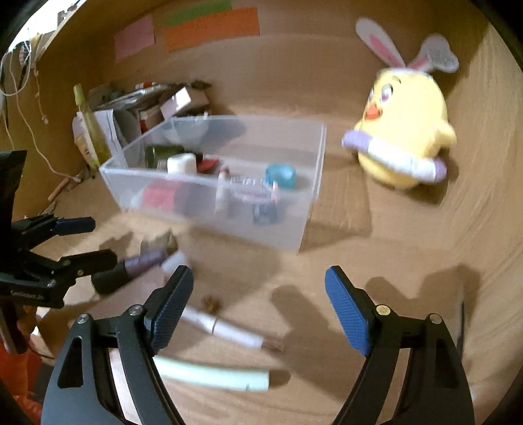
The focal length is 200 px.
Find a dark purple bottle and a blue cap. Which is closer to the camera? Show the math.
Dark purple bottle: pixel (130, 267), depth: about 16.3 cm
Blue cap: pixel (280, 175), depth: about 25.2 cm
Depths: 16.3 < 25.2
Closer: dark purple bottle
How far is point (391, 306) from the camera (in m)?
0.139
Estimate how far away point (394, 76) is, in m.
0.167
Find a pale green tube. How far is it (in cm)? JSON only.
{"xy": [212, 374], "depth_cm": 10.6}
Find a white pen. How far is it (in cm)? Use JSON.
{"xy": [226, 327], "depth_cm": 13.4}
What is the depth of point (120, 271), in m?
0.157
